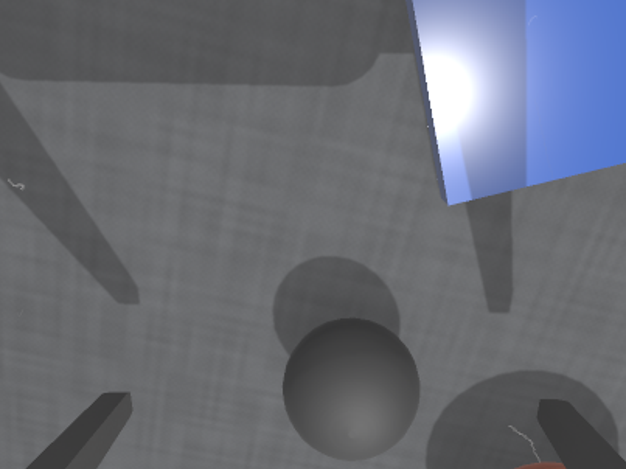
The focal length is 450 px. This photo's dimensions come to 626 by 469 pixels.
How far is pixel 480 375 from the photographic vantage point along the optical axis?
0.479 feet

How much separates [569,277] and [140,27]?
143 mm

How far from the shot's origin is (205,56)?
124 mm

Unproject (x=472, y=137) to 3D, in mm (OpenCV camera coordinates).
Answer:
(42, -25, 115)

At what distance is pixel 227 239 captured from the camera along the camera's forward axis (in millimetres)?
138

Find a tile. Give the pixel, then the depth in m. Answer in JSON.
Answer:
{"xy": [583, 24], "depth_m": 0.106}

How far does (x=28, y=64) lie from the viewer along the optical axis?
5.04 inches

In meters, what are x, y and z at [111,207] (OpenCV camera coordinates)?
(-0.060, -0.008, 0.138)

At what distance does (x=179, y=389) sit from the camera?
15.5cm

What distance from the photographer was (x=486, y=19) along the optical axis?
0.108 m

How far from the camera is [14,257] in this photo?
14.5 centimetres

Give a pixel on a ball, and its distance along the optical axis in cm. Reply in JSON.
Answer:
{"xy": [351, 389], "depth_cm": 10.8}

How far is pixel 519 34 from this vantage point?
0.108m
